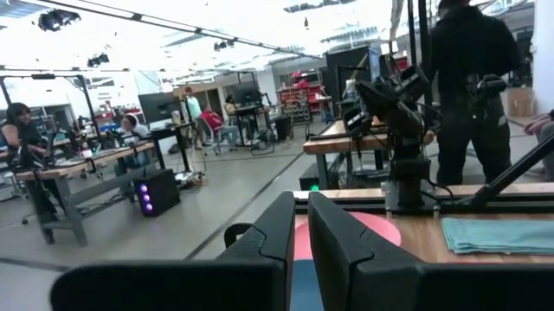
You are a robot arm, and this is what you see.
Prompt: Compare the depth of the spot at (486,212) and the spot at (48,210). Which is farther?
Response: Farther: the spot at (48,210)

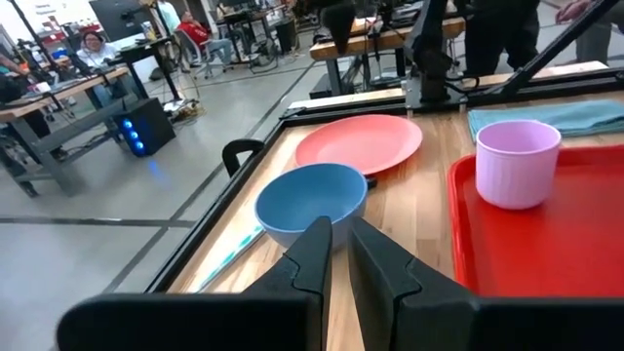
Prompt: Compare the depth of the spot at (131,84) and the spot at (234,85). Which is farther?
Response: Farther: the spot at (234,85)

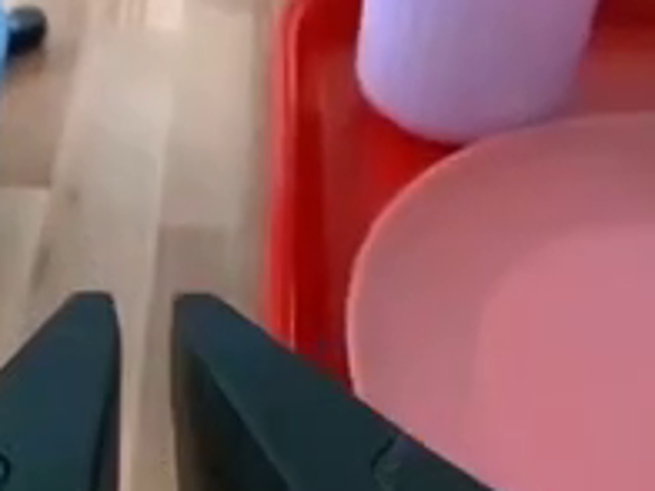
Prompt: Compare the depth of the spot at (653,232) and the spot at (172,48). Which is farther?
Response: Farther: the spot at (172,48)

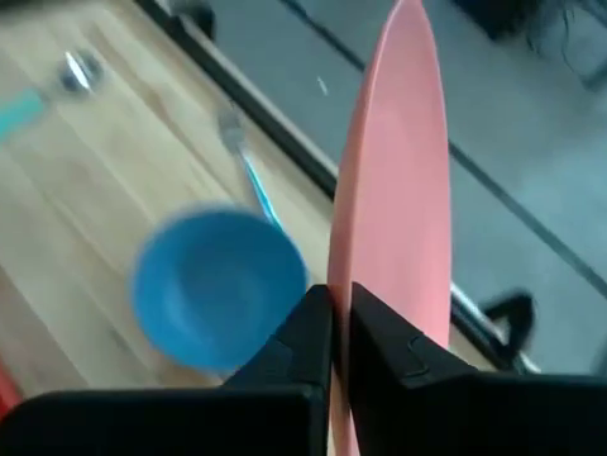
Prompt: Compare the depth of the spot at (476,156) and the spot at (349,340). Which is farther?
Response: Farther: the spot at (476,156)

